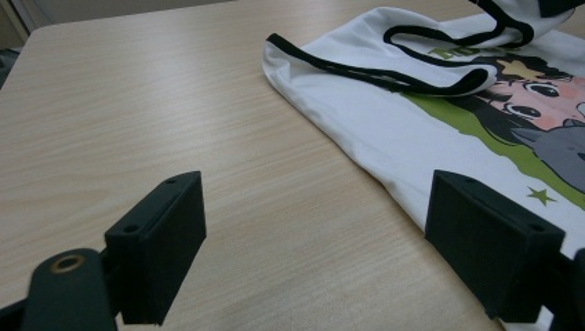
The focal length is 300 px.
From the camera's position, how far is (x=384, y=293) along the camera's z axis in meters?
0.12

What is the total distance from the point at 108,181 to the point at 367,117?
17.1cm

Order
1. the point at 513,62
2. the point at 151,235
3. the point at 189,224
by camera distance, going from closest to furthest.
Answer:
the point at 151,235
the point at 189,224
the point at 513,62

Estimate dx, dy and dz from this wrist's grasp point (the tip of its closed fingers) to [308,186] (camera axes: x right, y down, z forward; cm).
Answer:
(-0.1, 0.6, 5.7)

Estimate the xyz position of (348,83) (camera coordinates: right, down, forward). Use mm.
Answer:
(48, -68, 248)

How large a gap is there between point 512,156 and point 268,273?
16.3 cm

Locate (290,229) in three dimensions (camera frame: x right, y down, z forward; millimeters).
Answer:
(0, 32, 148)

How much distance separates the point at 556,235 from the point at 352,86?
0.651 feet

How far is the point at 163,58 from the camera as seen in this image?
0.988 feet

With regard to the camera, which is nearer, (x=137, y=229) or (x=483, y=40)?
(x=137, y=229)

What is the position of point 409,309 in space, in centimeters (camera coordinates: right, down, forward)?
(4.8, 5.8, 11.9)

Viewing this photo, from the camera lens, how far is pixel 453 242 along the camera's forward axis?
0.09 m

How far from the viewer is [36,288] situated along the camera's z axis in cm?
5.3

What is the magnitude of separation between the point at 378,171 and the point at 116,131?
0.587ft

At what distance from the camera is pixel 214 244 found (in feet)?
0.47

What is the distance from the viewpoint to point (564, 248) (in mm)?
135

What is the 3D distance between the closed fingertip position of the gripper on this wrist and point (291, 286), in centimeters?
4.9

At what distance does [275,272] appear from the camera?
132 mm

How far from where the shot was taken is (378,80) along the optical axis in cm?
24.5

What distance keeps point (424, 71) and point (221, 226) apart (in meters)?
0.22

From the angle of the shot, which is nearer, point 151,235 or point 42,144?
point 151,235

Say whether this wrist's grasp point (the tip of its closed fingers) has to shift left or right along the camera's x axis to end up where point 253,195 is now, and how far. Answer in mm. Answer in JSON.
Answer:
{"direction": "left", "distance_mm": 31}

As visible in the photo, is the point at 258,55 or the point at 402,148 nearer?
the point at 402,148

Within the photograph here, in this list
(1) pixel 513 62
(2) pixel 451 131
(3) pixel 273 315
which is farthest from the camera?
(1) pixel 513 62

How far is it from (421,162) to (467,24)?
0.27 m

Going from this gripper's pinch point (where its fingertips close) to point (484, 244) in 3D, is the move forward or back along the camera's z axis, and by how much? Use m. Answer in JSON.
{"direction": "back", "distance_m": 0.038}

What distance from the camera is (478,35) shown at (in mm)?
297
